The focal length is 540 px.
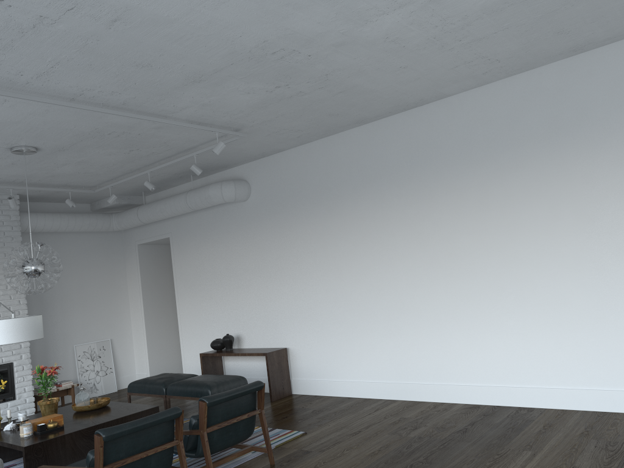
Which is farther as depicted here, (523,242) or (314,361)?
(314,361)

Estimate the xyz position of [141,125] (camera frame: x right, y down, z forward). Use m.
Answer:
(-1.71, -1.09, 5.43)

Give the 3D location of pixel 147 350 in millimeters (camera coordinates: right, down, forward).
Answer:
(-2842, 2002, 9318)

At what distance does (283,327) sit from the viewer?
729cm

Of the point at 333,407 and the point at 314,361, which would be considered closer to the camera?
the point at 333,407

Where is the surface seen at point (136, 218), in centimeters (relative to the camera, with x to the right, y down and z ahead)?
(-282, -25, 870)

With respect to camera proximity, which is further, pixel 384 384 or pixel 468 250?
pixel 384 384

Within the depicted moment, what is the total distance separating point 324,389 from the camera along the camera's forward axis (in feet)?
22.4

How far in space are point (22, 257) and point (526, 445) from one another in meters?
4.96

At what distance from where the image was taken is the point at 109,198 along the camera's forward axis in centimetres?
774

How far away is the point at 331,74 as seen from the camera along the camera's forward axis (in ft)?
15.4

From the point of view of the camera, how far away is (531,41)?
4.49 metres

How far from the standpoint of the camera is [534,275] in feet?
17.1

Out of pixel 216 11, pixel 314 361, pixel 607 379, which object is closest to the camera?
pixel 216 11

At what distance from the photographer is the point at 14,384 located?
745cm

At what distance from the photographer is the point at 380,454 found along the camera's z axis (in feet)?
14.5

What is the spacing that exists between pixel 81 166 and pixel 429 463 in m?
5.30

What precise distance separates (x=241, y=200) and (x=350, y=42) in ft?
12.8

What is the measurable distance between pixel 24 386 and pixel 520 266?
672cm

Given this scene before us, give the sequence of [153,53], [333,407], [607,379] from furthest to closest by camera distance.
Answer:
[333,407] → [607,379] → [153,53]

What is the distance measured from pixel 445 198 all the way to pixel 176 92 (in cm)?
294

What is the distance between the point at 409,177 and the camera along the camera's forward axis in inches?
238

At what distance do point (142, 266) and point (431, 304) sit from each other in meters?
5.58
